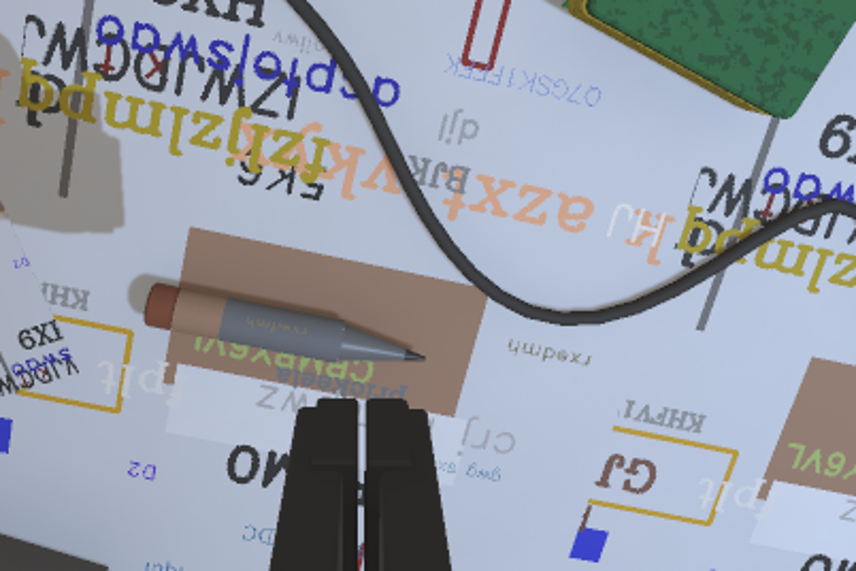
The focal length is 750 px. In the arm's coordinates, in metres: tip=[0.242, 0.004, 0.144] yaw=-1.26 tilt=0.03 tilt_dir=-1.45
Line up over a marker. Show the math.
Marker: at (265, 327)
Spot straight below the gripper: (352, 243)
Offset right in the picture ≈ -0.027 m
Offset up in the picture ≈ -0.023 m
Picture right, in the arm's axes = (cos(yaw), sin(yaw)) = (cos(-1.26), sin(-1.26)) = (0.306, -0.952)
Picture up, in the arm's axes = (-sin(yaw), cos(yaw)) = (0.952, 0.306)
Move = offset right × picture right + offset up × picture up = -0.027 × (0.306, -0.952) + (-0.023) × (0.952, 0.306) = (-0.030, 0.019) m
Target = tip + move = (0.242, 0.004) + (-0.030, 0.019) = (0.212, 0.023) m
Length of the move = √((-0.030)² + 0.019²) = 0.036 m
Lined up before moving (within 0.02 m)? 0.036 ≥ 0.02, so no
